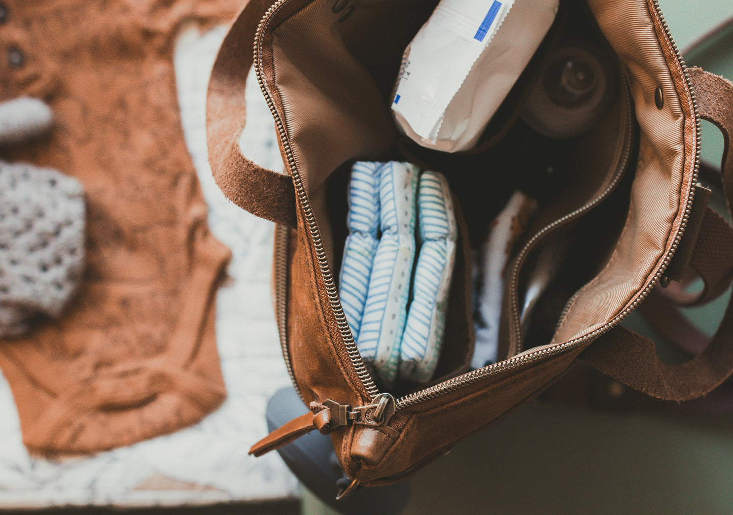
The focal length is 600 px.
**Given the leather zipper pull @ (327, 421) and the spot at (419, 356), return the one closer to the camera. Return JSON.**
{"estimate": "leather zipper pull @ (327, 421)"}

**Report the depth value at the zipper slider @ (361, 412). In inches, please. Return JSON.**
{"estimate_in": 12}

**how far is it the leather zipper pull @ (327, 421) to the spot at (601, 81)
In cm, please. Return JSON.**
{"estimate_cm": 28}

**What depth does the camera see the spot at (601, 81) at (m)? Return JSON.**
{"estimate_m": 0.40}

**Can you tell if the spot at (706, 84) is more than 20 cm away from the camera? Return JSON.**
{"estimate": true}

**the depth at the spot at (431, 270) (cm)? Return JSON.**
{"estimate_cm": 36}

